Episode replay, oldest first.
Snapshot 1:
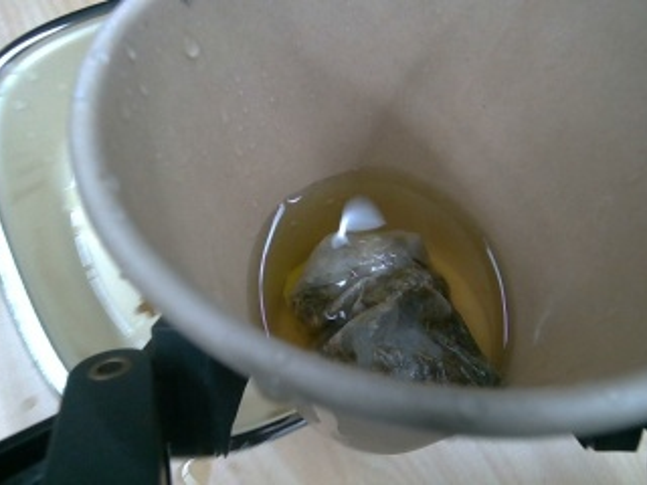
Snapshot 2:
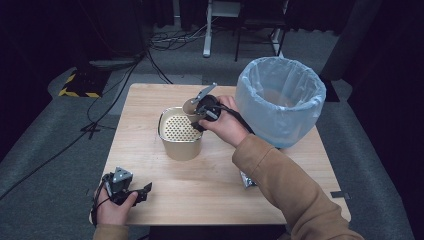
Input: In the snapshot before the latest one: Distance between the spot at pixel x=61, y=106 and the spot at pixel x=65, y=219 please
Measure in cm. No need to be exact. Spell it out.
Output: three centimetres
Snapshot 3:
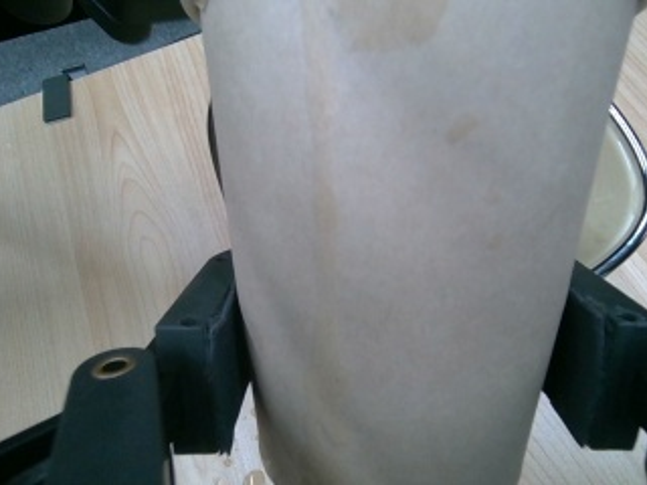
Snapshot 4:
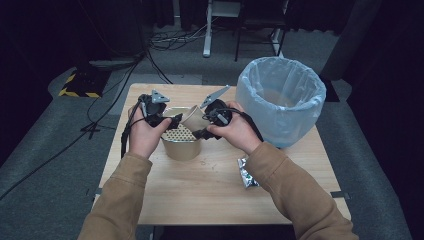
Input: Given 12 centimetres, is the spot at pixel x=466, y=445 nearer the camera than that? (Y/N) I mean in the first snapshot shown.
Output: N
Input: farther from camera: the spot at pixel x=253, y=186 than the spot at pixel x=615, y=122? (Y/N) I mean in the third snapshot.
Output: N
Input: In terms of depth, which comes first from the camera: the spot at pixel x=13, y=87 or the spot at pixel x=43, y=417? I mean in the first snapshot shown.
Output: the spot at pixel x=13, y=87
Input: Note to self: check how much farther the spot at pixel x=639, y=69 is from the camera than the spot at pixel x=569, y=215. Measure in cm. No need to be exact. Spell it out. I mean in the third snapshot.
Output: twenty-six centimetres
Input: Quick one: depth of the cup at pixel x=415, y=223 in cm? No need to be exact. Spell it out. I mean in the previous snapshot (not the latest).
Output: five centimetres
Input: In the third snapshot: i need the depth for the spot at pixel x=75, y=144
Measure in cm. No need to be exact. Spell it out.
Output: thirty-four centimetres
